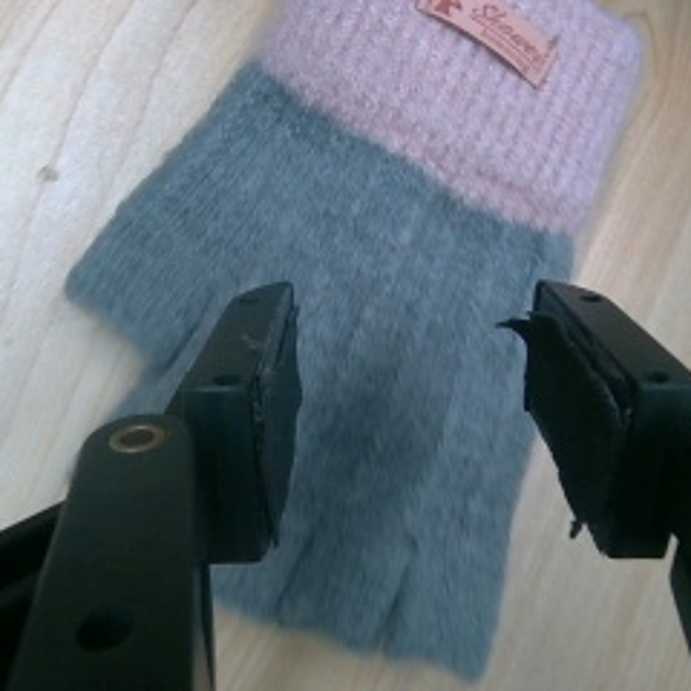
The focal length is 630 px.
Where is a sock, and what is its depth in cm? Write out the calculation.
Position in the image: (381, 179)
Edges: (105, 230), (512, 335)
Size in the image = sqrt((512 - 105)^2 + (335 - 230)^2) = 420 px
Real size: about 9.9 cm
Distance from the camera = focal length * real size / size in the image = 630 * 9.9 / 420 = 14.8 cm
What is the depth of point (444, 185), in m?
0.15
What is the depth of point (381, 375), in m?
0.14
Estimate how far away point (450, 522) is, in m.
0.14
